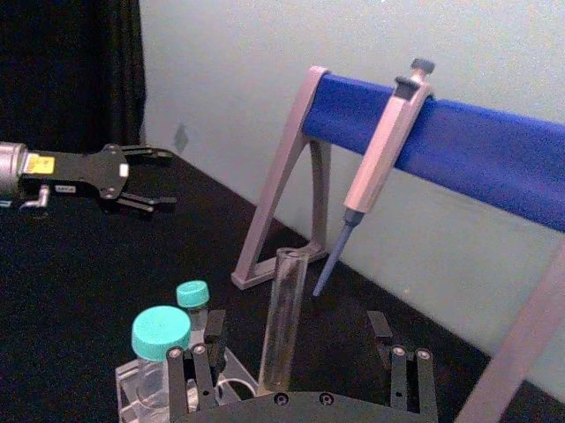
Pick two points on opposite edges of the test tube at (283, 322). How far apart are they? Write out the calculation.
Actual size: about 1.7 cm
Opposite edges: (267, 320), (297, 324)
Size in the image = sqrt((297 - 267)^2 + (324 - 320)^2) = 30 px
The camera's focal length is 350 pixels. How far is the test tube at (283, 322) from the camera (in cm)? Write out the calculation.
Distance = focal length * actual size / size in the image = 350 * 1.7 / 30 = 19.8 cm
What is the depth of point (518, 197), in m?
0.249
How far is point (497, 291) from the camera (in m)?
0.390
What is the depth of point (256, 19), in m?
0.578
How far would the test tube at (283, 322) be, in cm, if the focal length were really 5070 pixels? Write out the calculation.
Distance = focal length * actual size / size in the image = 5070 * 1.7 / 30 = 287.3 cm
